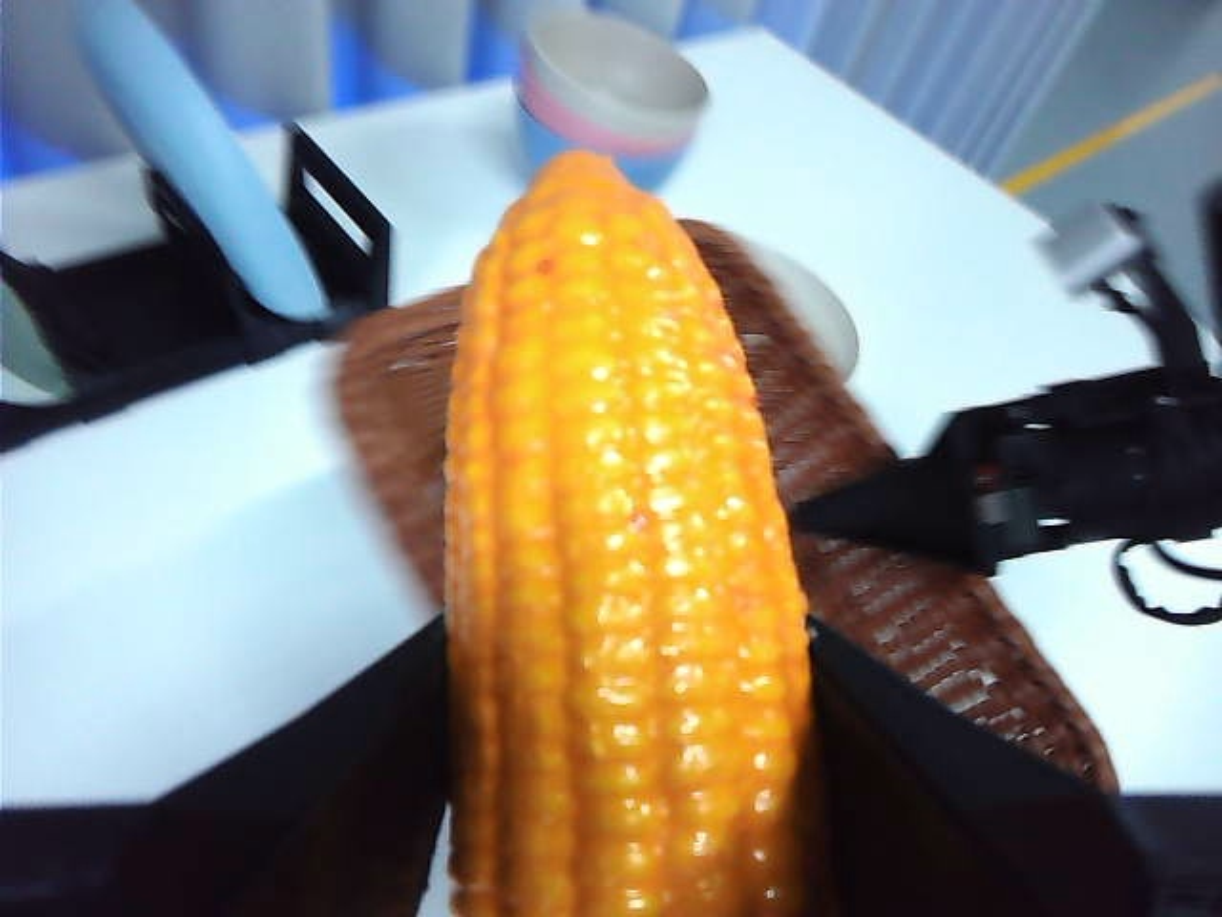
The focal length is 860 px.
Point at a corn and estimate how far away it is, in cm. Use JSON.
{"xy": [631, 679], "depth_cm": 9.3}
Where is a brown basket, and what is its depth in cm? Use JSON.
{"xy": [930, 619], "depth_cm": 38.8}
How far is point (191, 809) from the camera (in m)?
0.071
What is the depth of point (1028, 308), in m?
0.788
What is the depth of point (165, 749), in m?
0.392
